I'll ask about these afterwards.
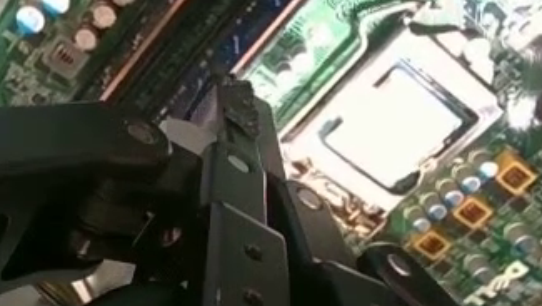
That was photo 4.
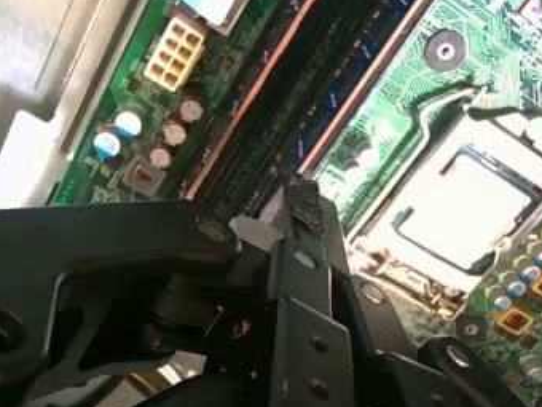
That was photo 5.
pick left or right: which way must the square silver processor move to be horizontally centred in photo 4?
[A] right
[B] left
[B]

